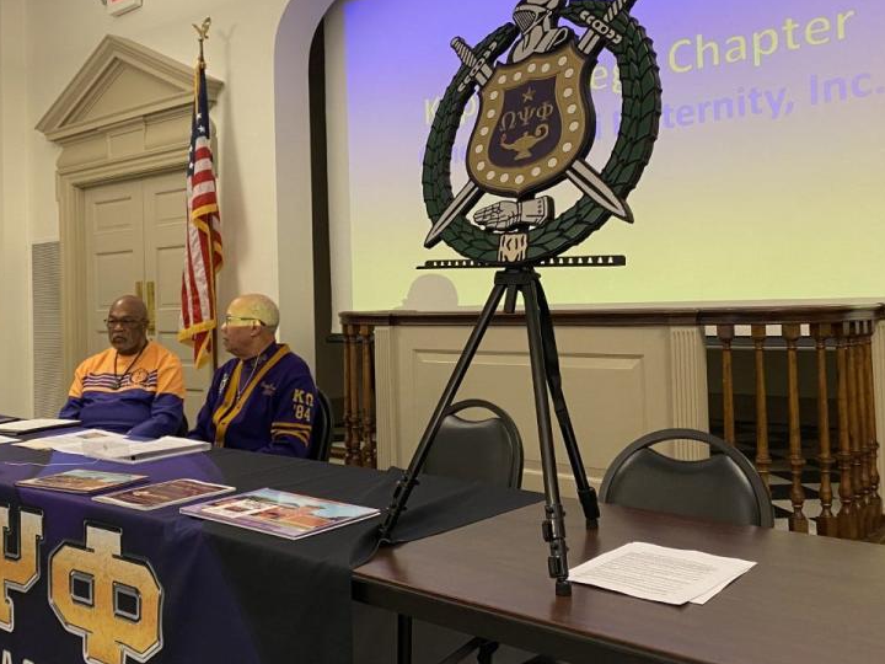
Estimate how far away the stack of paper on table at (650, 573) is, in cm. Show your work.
Edge pixels: (568, 579), (755, 562)
Real size ≈ 29.7 cm
Size in pixels = √((755 − 568)² + (579 − 562)²) = 188 px
Focal length ≈ 890 px
Distance from the camera = focal length × real size / size in pixels = 890 × 29.7 / 188 = 140.6 cm
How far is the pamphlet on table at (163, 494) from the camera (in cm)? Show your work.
Edge pixels: (92, 499), (235, 489)
Real size ≈ 32.6 cm
Size in pixels = √((235 − 92)² + (499 − 489)²) = 143 px
Distance from the camera = focal length × real size / size in pixels = 890 × 32.6 / 143 = 202.9 cm
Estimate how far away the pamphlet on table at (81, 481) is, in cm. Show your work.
Edge pixels: (18, 481), (141, 481)
Real size ≈ 30.2 cm
Size in pixels = 141 − 18 = 123 px
Distance from the camera = focal length × real size / size in pixels = 890 × 30.2 / 123 = 218.5 cm
